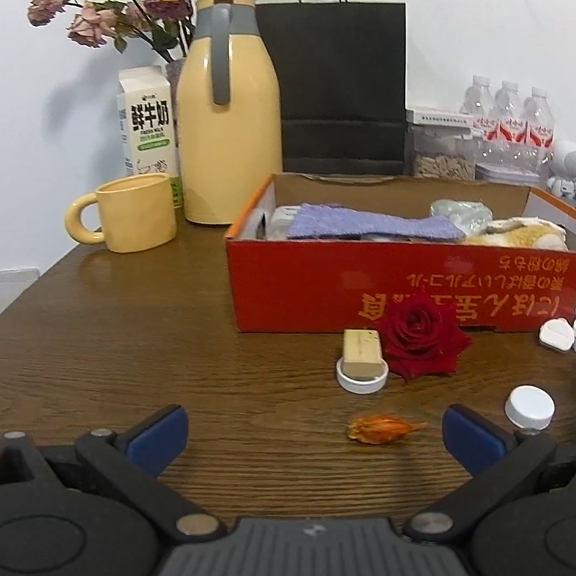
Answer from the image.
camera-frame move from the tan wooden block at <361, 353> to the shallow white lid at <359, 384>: 0.1cm to the left, 1.8cm down and 0.4cm back
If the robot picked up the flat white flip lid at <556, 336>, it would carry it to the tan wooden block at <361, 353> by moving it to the left in the frame.
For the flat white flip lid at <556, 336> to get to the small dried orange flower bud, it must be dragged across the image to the left.
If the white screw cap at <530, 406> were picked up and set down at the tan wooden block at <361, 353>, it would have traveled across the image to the left.
